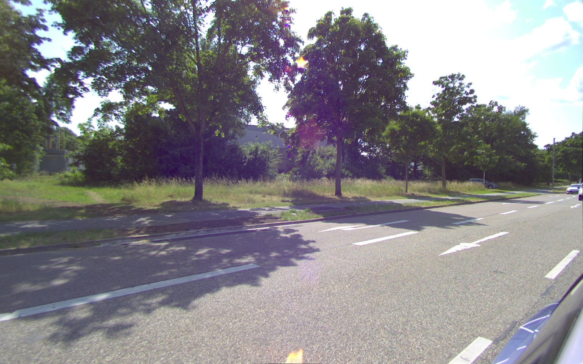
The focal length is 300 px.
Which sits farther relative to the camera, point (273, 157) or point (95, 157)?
point (273, 157)

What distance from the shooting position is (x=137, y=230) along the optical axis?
8.29 meters

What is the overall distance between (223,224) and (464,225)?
822cm

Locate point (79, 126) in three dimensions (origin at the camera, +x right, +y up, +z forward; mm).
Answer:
(-19862, 4816, 28719)

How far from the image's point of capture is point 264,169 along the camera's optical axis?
36.7 metres

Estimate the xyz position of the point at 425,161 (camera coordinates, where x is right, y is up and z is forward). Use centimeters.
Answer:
(2295, 266, 5006)

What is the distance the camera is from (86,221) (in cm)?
899

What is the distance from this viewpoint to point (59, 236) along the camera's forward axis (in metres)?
7.07

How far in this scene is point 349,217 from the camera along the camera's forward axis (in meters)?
12.4

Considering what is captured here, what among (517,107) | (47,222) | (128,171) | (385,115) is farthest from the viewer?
(517,107)

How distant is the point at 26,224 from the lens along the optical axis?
830cm

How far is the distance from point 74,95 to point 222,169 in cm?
2116

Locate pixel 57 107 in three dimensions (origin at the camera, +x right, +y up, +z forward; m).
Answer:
(-24.48, 7.27, 32.04)

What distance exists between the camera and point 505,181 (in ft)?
204

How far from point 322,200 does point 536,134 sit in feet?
226

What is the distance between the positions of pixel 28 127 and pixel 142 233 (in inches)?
1088

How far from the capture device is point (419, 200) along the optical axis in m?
20.9

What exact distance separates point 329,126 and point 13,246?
15.0 m

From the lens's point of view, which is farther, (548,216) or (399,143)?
(399,143)

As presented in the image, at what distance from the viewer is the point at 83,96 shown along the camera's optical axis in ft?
40.4

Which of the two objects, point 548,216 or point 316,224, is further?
point 548,216

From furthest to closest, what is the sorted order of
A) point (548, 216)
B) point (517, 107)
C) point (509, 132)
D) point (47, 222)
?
point (517, 107) → point (509, 132) → point (548, 216) → point (47, 222)

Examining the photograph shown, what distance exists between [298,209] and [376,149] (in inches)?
1271
